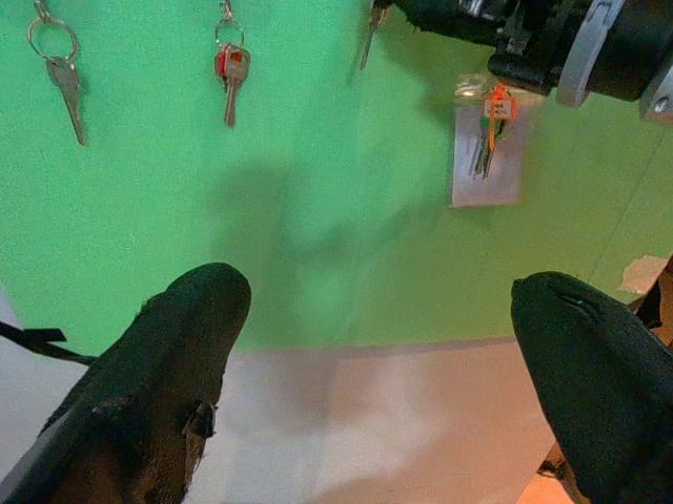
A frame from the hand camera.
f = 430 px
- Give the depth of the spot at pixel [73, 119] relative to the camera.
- approx. 25.9 centimeters
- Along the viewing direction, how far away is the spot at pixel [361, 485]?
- approx. 61.5 centimeters
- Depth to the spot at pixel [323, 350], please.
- approx. 42.6 centimeters
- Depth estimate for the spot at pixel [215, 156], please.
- approx. 29.0 centimeters
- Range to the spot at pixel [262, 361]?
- approx. 42.3 centimeters
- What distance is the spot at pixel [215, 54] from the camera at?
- approx. 25.2 centimeters
